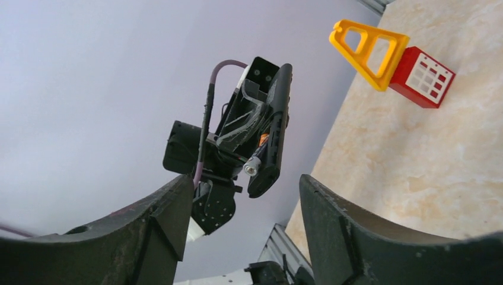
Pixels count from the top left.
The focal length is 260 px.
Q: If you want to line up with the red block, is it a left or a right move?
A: Right.
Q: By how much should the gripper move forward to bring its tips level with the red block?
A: Approx. 0.265 metres.
